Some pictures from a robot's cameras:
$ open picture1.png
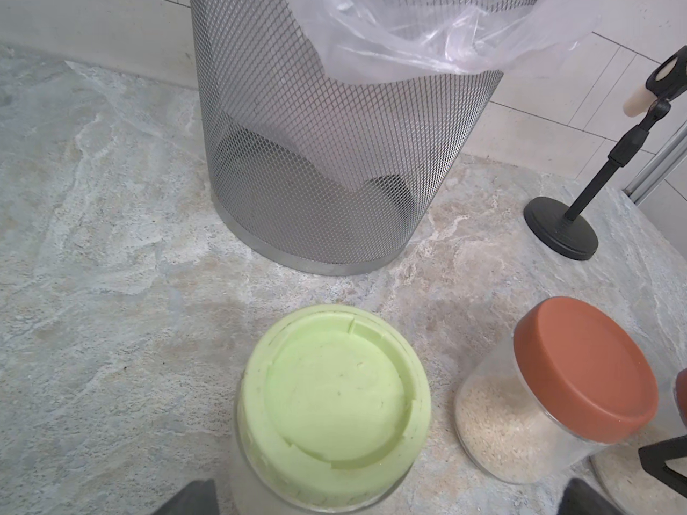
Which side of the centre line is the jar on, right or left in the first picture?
right

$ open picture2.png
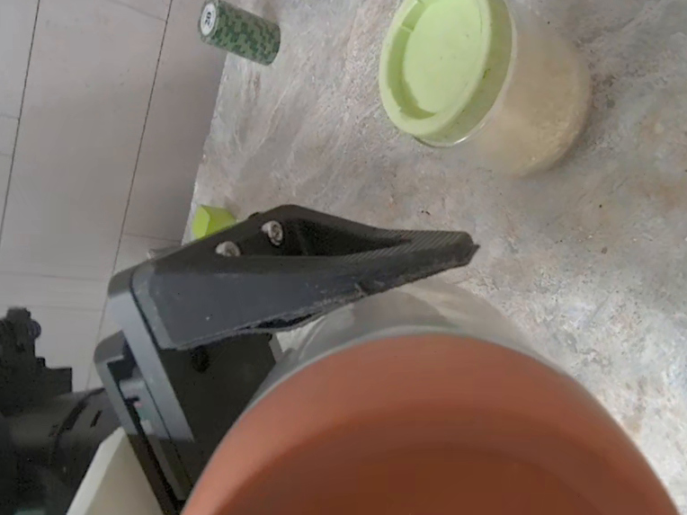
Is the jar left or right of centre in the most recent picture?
right

